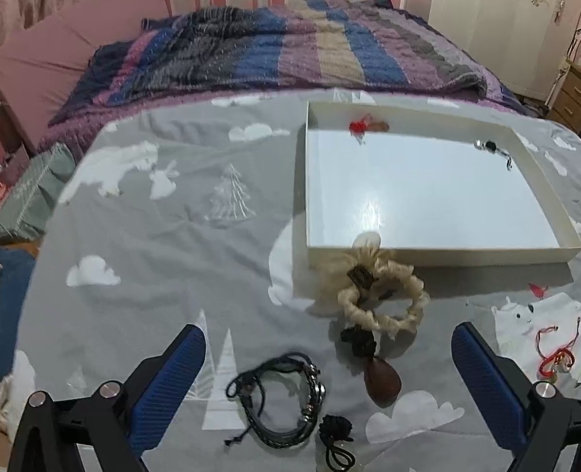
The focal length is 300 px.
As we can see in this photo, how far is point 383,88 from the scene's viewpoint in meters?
0.974

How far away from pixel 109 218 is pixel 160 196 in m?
0.069

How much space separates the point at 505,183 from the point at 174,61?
141.1 cm

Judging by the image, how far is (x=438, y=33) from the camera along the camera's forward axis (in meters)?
1.514

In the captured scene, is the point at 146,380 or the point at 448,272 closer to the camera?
the point at 146,380

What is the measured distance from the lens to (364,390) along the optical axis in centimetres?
20.0

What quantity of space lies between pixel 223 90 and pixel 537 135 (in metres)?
1.000

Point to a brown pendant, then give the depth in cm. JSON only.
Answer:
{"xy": [383, 383], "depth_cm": 19.5}

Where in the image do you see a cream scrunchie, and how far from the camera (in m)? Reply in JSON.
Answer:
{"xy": [383, 296], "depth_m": 0.247}

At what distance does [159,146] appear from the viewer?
15.07 inches

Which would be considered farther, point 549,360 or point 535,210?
point 535,210

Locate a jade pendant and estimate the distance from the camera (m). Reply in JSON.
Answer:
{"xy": [339, 464], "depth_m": 0.158}

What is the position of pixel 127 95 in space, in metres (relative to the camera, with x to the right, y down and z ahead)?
(-0.709, -0.591, 1.044)

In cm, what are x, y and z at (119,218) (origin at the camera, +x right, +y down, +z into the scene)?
(-19.8, -2.1, 30.8)

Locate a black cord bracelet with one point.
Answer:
(278,396)

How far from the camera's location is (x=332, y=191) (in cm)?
32.0

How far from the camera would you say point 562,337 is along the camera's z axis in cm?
20.1

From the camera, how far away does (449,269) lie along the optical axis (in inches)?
10.17

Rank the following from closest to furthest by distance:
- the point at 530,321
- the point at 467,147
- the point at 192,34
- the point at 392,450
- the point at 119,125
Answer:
1. the point at 392,450
2. the point at 530,321
3. the point at 467,147
4. the point at 119,125
5. the point at 192,34

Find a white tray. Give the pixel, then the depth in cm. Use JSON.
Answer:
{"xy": [444, 258], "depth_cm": 24.4}

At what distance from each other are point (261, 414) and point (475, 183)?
354 mm

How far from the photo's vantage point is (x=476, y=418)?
174 mm
